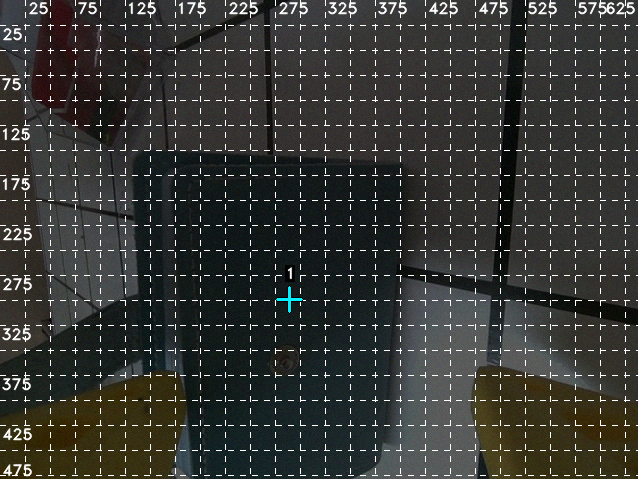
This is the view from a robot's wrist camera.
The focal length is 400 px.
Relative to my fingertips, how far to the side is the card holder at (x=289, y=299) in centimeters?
Left: 1.0 cm
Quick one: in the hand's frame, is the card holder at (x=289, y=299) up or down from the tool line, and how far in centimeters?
Up: 1.1 cm
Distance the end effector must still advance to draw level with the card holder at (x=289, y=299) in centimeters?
2.1 cm
